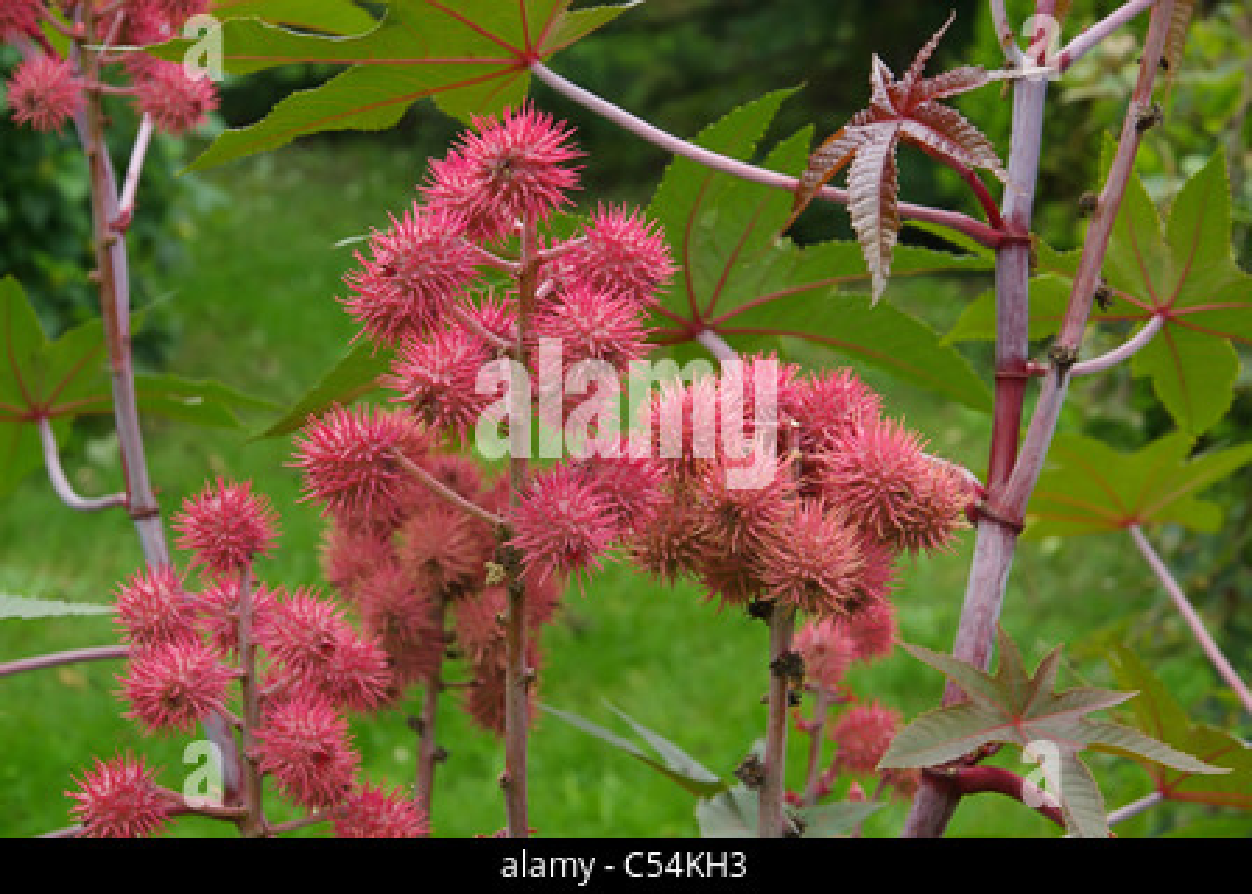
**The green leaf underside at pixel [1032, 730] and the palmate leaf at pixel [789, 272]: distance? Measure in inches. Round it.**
6 inches

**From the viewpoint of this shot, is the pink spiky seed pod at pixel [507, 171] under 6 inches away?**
no

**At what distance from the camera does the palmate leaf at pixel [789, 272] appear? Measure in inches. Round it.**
21 inches

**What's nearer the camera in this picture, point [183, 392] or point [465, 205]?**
point [465, 205]

